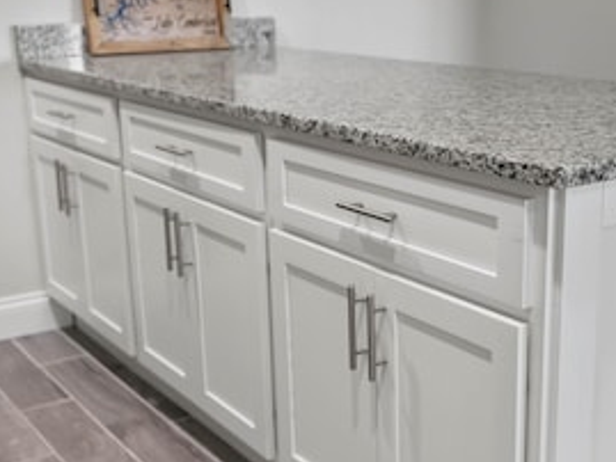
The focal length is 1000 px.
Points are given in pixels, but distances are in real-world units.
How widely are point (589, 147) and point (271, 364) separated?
93 cm

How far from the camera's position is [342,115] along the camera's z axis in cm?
179

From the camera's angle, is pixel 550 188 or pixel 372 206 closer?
pixel 550 188

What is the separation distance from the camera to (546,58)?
3830mm

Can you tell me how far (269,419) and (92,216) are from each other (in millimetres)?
1000

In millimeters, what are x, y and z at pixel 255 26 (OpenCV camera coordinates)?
(-173, -693, 3427)

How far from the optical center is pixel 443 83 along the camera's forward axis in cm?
226

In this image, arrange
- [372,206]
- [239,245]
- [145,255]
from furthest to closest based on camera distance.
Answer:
[145,255] > [239,245] > [372,206]

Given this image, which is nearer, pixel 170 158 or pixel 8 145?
pixel 170 158

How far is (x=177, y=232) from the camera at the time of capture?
2.39 metres

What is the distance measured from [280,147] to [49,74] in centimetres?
128

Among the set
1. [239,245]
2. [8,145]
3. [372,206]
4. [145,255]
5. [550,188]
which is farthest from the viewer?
[8,145]

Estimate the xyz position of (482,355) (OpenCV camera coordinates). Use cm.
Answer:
(26, 19, 149)

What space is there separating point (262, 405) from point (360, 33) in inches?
75.2

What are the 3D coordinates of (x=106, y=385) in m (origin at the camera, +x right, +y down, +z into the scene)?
(-0.56, 0.44, 2.90)

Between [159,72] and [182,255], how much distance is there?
57cm

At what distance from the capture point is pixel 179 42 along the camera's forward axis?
328cm

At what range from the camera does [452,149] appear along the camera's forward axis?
144cm

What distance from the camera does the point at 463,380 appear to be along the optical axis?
1.54m

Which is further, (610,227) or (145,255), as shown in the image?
(145,255)

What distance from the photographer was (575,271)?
4.44 ft

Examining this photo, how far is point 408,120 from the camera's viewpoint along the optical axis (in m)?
1.71

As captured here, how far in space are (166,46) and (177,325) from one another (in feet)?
3.67
